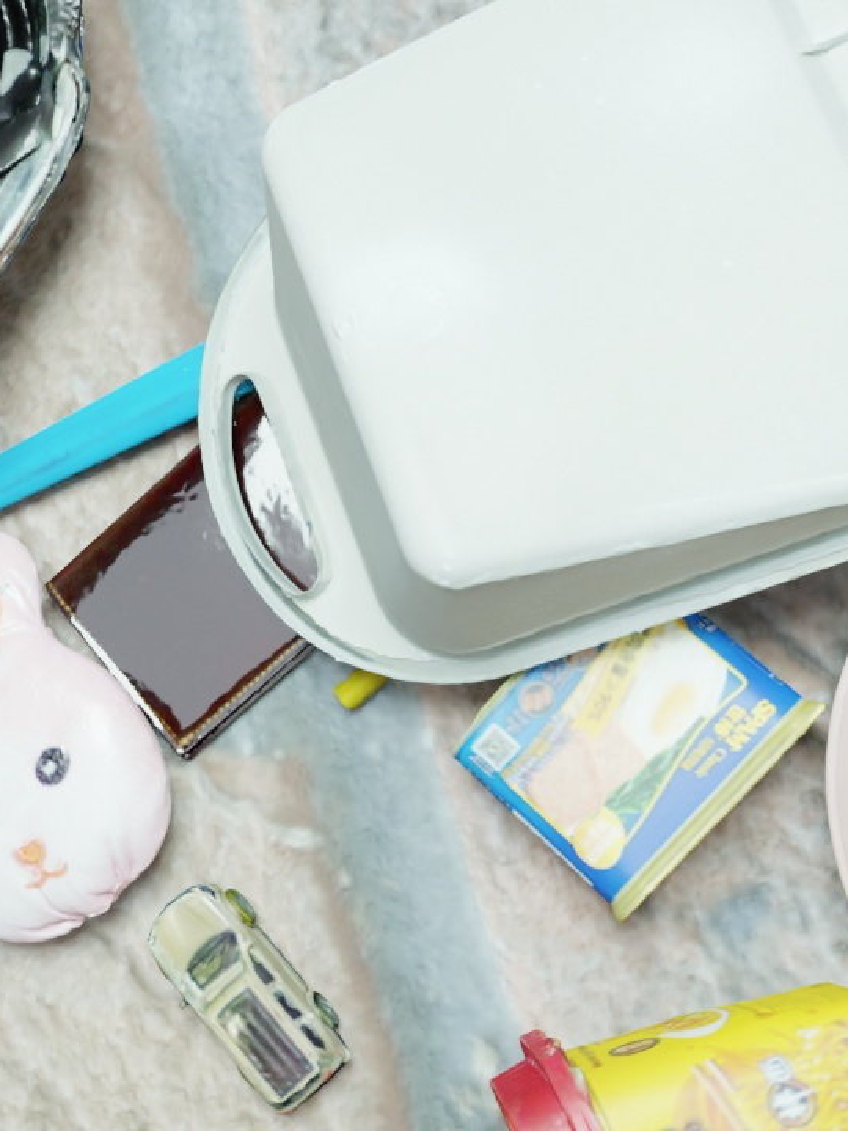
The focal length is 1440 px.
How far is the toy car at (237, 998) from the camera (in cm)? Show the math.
Opposite edges: (173, 899), (323, 1085)
Physical size ≈ 9.1 cm
Apparent size = √((323 - 173)² + (1085 - 899)²) = 239 px
Distance = focal length × physical size / apparent size = 1440 × 9.1 / 239 = 54.8 cm
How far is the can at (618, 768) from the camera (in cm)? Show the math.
Opposite edges: (727, 634), (533, 832)
Physical size ≈ 9.8 cm
Apparent size = √((727 - 533)² + (832 - 634)²) = 277 px
Distance = focal length × physical size / apparent size = 1440 × 9.8 / 277 = 50.9 cm
